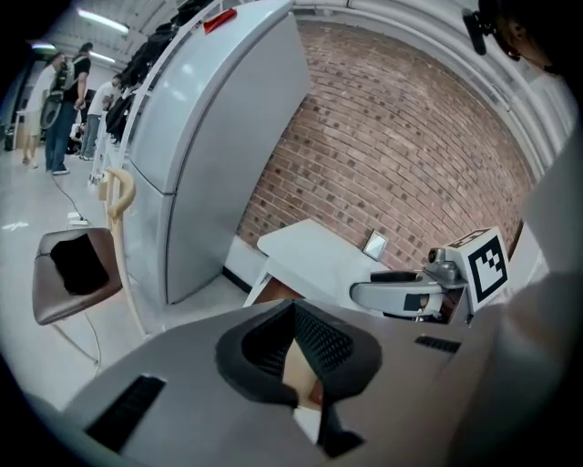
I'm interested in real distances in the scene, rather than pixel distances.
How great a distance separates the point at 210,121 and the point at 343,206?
2.407 feet

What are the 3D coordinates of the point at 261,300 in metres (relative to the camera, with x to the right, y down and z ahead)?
(-0.098, 0.225, 0.428)

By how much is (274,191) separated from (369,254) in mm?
689

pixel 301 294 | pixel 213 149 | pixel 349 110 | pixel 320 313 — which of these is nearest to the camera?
pixel 320 313

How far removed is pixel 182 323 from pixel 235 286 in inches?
18.63

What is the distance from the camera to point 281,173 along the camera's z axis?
82.3cm

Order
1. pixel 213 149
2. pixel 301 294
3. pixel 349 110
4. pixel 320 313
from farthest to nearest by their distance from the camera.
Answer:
pixel 349 110
pixel 213 149
pixel 301 294
pixel 320 313

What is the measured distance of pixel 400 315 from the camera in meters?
0.109

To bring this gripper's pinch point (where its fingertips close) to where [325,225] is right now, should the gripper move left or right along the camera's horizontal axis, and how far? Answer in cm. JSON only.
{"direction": "right", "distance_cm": 19.8}

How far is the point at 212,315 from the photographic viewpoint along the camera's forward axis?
2.363 feet

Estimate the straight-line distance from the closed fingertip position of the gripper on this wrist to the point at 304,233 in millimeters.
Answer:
396

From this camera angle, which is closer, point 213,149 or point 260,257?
point 213,149

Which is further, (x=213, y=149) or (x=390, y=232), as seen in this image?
(x=390, y=232)

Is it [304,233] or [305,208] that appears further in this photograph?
[305,208]

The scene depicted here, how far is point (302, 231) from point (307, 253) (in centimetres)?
17.6

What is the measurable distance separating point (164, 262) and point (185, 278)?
0.757 feet

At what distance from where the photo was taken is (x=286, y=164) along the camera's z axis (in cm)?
80.2

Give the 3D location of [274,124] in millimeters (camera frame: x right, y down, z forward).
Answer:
(-85, -558, 596)

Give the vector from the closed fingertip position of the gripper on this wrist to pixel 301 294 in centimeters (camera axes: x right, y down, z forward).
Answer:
(1.8, 9.6, 21.1)

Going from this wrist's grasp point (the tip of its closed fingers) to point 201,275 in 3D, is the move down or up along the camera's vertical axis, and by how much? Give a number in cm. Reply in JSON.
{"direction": "down", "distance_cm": 22.3}

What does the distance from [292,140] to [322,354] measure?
0.950 metres

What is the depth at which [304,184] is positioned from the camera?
798 mm

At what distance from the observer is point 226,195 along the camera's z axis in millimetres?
619

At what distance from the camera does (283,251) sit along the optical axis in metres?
0.282

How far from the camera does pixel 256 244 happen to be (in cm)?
96.8

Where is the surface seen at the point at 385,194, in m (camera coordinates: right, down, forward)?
(0.538, -0.220, 0.681)

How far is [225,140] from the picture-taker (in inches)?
16.65
